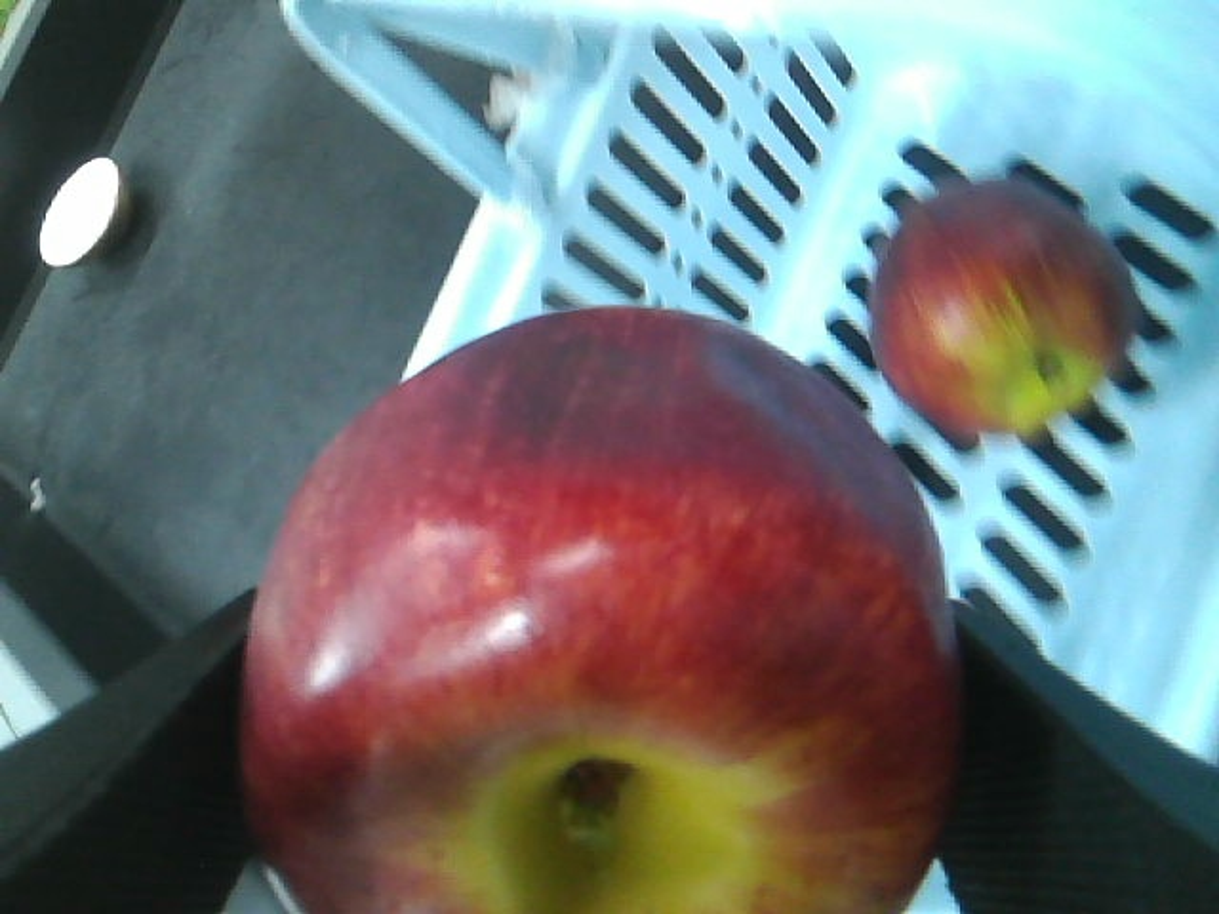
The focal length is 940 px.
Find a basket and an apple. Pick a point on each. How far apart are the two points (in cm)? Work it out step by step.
Basket: at (709, 157), depth ≈ 29.7 cm
Apple: at (602, 648), depth ≈ 8.0 cm
Difference across the image ≈ 10.8 cm
Depth difference = 29.7 - 8.0 = 21.7 cm
Straight-line distance = √(difference across the image² + depth difference²) = √(10.8² + 21.7²) = 24.2 cm
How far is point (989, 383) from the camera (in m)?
0.26
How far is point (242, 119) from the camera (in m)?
0.67
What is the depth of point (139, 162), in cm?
71.9
